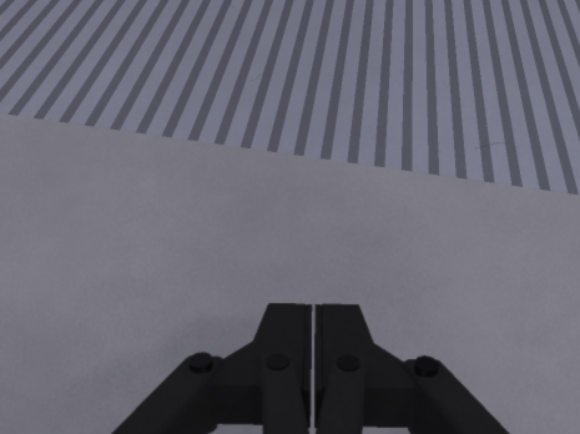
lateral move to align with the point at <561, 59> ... Right by 0.137 m
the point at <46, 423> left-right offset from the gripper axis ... Left by 0.079 m
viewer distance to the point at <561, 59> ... 0.275 m
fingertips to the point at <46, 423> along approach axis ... 0.007 m
